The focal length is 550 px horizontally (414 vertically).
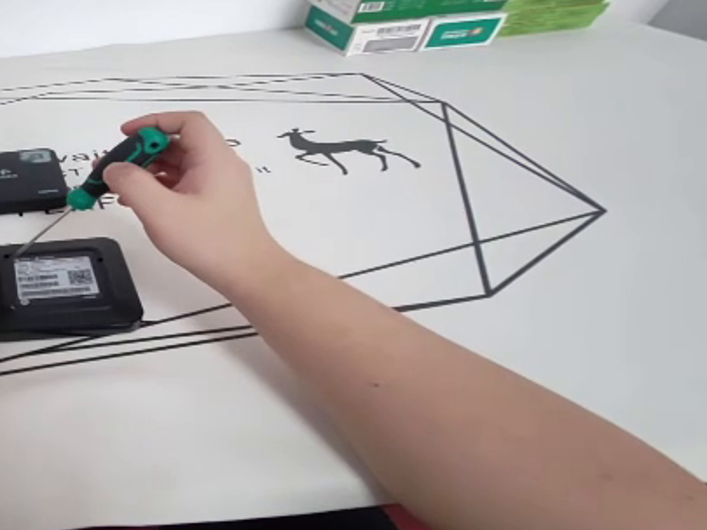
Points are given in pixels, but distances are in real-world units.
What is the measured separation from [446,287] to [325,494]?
21.5 cm

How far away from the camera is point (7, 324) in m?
0.317

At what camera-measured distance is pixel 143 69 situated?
0.701 metres

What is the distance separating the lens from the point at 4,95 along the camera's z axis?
579mm

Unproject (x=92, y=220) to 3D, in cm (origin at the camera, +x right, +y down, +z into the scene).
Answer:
(-18.3, -4.7, 43.0)

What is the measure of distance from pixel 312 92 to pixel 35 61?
37.5 cm

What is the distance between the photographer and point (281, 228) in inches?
19.42

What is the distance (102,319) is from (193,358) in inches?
2.55

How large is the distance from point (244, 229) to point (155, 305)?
0.112 meters

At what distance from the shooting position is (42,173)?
17.69 inches

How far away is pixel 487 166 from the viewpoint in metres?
0.647

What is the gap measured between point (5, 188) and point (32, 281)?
14.8cm

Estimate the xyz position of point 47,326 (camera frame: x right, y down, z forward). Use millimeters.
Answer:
(-172, 57, 330)

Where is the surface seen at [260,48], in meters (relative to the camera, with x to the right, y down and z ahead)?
(-0.099, -0.386, 0.807)

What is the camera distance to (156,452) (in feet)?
0.980

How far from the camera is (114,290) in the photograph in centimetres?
36.3

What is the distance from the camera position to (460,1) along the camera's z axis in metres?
0.846
